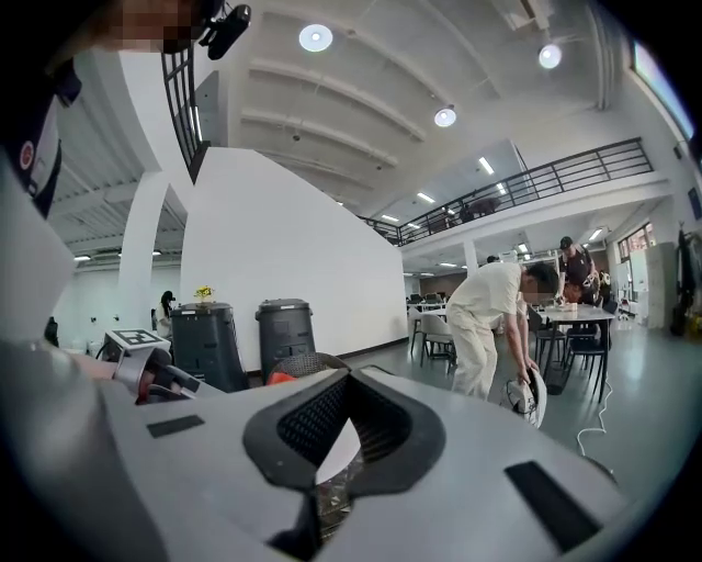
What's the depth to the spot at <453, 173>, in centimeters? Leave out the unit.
432.9
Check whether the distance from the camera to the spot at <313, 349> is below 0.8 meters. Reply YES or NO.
NO
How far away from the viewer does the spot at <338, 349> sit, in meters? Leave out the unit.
2.387
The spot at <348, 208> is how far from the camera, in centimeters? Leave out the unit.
672.9
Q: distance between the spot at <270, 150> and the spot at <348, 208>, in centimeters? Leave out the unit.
375.0
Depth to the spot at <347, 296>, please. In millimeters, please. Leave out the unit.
2549
